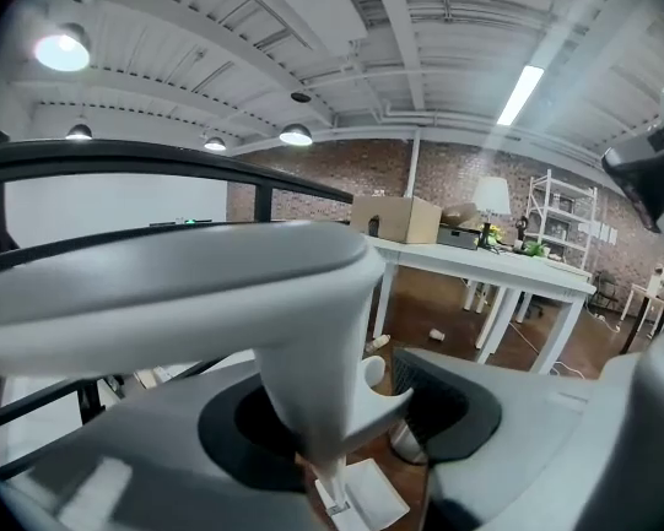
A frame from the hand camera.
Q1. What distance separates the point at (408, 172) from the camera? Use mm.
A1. That's 3024 mm.

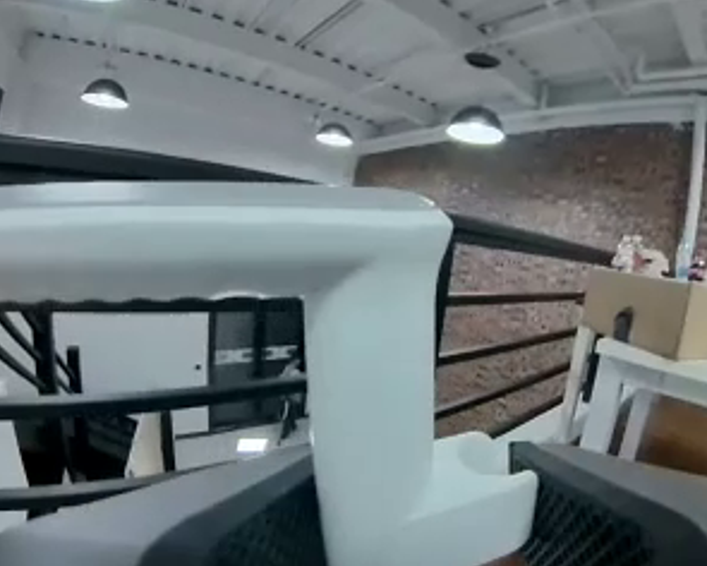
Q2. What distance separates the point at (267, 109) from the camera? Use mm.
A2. That's 5345 mm.

